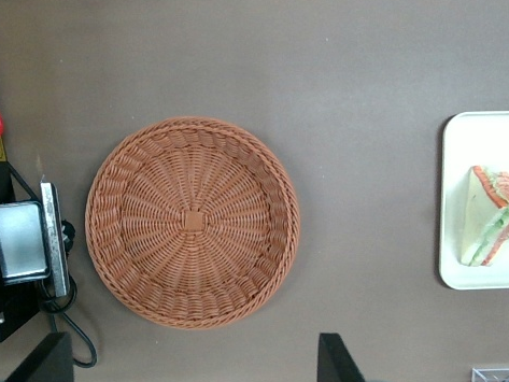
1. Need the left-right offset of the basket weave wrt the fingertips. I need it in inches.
Left by 1.6 inches.
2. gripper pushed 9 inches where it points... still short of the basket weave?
Yes.
